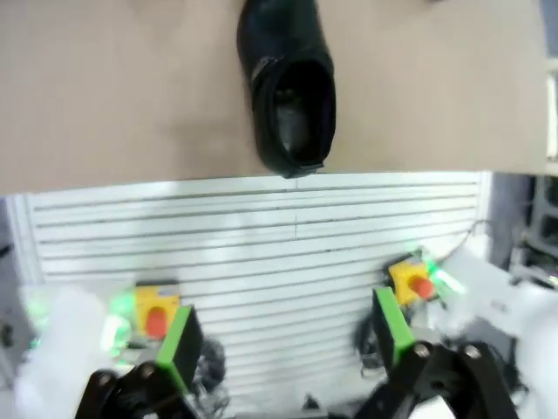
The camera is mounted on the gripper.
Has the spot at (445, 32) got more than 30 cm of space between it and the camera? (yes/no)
Yes.
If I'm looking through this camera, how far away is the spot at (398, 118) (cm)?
About 42.2 cm.
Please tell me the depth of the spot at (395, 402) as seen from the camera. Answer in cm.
About 7.6 cm.
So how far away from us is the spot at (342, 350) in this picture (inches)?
About 26.7 in.
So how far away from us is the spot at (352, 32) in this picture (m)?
About 0.372 m.
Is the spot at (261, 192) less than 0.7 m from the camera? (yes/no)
Yes.
